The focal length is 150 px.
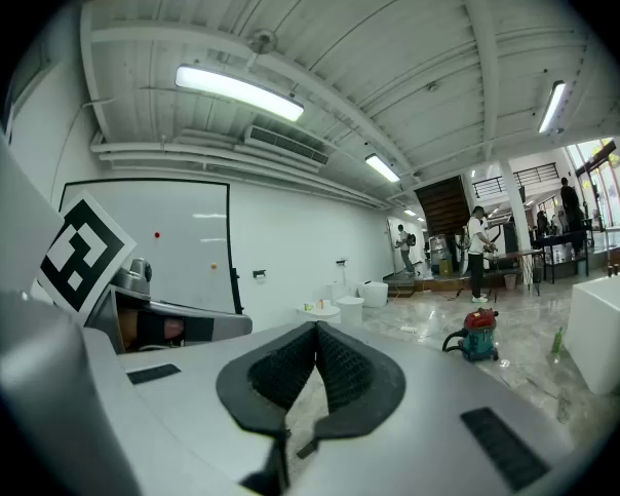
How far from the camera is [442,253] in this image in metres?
3.734

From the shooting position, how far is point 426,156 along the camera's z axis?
2.472 meters

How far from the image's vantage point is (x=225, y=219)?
969 millimetres

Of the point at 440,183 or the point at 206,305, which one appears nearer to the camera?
the point at 206,305

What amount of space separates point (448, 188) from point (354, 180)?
280.1 centimetres

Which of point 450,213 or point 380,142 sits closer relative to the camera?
point 380,142

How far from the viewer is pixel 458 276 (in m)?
2.866

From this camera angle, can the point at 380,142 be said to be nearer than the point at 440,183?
Yes

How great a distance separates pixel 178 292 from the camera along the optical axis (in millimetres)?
748

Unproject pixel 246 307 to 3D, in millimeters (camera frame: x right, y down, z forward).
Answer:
(-910, 857, 2084)

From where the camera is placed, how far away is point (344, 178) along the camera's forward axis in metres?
3.402

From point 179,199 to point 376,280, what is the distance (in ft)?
15.169

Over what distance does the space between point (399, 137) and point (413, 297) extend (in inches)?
135.33

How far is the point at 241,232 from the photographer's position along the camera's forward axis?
86.01 inches

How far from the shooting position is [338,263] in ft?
10.963

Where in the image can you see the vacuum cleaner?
(479, 334)

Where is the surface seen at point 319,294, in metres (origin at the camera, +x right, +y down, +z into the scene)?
(0.184, 0.889, 2.913)

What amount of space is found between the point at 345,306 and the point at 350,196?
2.493 meters
